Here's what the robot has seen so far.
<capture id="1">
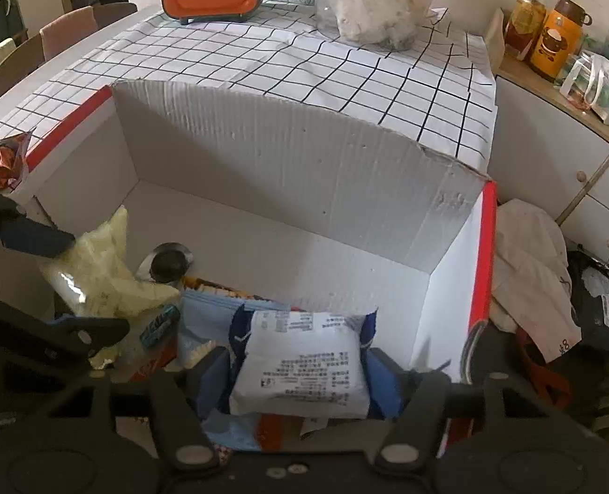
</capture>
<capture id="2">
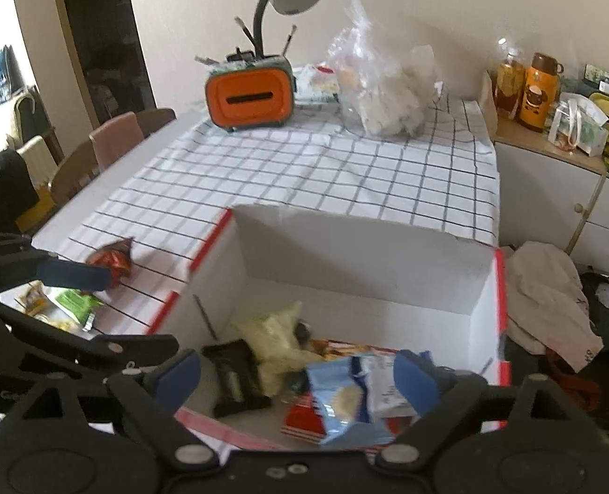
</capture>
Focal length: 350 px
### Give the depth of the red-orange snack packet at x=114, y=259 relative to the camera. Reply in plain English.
Looks like 41.3 centimeters.

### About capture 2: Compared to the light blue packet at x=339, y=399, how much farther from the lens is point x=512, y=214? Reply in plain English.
47.5 centimeters.

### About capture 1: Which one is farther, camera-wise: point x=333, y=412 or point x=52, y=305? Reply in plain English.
My answer is point x=52, y=305.

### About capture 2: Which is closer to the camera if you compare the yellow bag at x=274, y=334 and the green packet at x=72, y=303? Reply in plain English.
The yellow bag, I think.

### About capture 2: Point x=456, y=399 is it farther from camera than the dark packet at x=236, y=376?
nope

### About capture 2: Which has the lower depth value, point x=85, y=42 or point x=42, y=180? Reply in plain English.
Should be point x=42, y=180.

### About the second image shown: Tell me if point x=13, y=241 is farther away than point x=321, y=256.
nope

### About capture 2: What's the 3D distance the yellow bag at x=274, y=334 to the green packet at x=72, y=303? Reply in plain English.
Looks like 29.8 centimeters.

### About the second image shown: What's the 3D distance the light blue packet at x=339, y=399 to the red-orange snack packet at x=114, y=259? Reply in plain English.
Roughly 33.6 centimeters in a straight line.

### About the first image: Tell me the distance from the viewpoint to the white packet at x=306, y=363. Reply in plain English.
12.5 centimeters from the camera.

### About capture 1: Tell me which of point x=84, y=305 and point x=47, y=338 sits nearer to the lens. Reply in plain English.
Point x=47, y=338 is nearer.

